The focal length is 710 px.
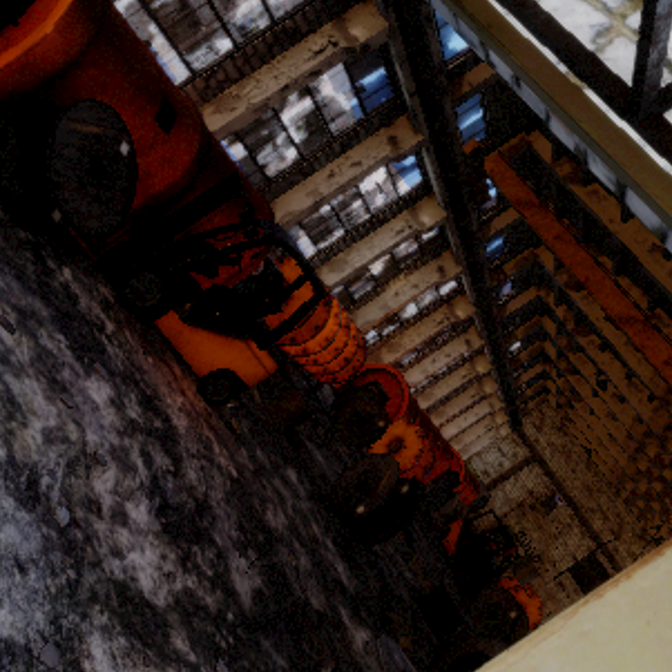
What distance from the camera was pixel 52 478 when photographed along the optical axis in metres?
5.70

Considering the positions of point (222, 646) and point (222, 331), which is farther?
point (222, 331)

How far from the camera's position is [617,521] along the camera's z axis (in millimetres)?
51918

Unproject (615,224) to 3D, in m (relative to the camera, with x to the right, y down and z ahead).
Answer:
(8.52, -3.47, 21.19)

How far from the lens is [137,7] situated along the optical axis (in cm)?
3400

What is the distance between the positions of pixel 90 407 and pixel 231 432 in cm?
402

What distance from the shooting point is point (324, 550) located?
471 inches

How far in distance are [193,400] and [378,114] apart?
37.6ft

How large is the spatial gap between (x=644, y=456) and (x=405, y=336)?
17576 millimetres

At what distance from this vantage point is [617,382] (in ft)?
108

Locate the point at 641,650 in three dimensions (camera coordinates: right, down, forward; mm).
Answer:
(803, 808, 1940)

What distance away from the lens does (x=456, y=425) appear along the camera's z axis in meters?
47.9

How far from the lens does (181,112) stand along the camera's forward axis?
33.6 ft

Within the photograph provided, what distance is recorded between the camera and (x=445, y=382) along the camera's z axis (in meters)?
39.7

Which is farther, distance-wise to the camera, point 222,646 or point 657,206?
point 222,646

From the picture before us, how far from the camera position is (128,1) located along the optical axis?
32.0 metres

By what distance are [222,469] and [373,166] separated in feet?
38.8

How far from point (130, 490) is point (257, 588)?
2202 millimetres

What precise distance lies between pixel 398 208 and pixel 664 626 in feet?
71.3

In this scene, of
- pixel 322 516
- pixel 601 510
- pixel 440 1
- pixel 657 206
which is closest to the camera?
pixel 657 206

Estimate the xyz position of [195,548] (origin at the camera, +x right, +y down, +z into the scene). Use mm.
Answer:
(-1406, 2098, 7574)

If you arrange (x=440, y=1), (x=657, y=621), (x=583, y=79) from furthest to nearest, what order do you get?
(x=440, y=1) > (x=583, y=79) > (x=657, y=621)

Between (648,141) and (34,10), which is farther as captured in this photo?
(34,10)
